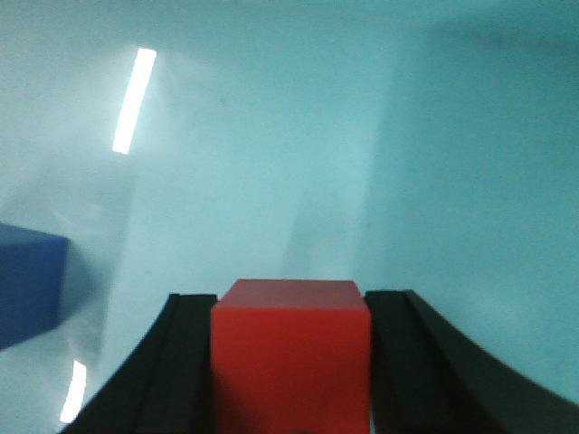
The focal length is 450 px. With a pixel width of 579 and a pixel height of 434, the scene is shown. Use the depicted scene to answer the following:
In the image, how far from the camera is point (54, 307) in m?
0.164

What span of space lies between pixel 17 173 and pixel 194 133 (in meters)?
0.068

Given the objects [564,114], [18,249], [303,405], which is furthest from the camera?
[564,114]

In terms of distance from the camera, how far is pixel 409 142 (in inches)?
6.65

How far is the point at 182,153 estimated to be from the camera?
0.173 meters

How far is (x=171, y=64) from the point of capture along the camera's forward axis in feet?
0.567

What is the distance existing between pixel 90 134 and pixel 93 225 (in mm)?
36

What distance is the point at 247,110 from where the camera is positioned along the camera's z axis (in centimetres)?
17.3

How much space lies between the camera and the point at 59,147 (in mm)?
175

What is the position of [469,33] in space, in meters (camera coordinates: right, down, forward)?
(0.064, -0.060, 0.165)

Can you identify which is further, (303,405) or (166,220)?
(166,220)

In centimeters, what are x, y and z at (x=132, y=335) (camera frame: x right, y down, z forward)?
(-5.9, 5.1, 16.9)

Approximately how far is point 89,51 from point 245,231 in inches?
3.61

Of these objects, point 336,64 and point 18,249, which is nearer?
point 18,249

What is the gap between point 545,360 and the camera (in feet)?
0.518

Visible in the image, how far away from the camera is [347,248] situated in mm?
169

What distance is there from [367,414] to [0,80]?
0.175 meters

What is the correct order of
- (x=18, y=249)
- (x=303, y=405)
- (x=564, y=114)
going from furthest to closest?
(x=564, y=114)
(x=18, y=249)
(x=303, y=405)

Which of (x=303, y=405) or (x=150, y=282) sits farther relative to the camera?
(x=150, y=282)

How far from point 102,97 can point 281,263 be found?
9.4cm

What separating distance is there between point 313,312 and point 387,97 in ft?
0.351

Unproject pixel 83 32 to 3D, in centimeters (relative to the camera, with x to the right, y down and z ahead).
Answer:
(-7.9, -6.4, 17.3)

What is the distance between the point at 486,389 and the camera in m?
0.068
